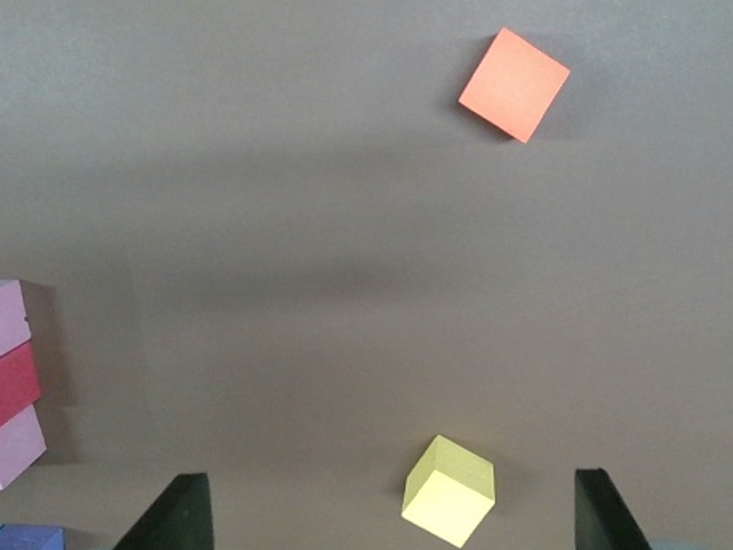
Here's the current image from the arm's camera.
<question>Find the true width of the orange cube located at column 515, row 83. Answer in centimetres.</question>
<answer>6.1 centimetres</answer>
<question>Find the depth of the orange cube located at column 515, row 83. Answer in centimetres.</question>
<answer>45.3 centimetres</answer>
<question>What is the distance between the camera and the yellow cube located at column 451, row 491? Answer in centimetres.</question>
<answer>54.7 centimetres</answer>
